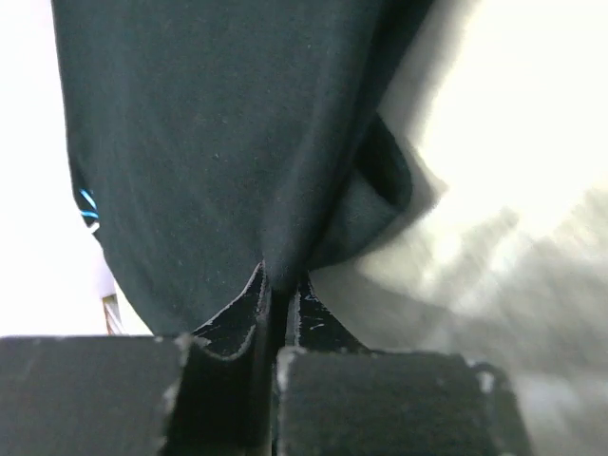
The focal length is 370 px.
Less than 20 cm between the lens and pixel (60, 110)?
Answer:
No
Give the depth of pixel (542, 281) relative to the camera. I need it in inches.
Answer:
3.4
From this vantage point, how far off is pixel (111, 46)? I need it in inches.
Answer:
8.5
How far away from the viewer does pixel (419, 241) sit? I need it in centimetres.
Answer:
10.9
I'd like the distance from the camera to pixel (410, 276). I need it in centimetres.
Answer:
11.4
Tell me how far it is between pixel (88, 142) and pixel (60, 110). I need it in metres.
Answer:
0.118
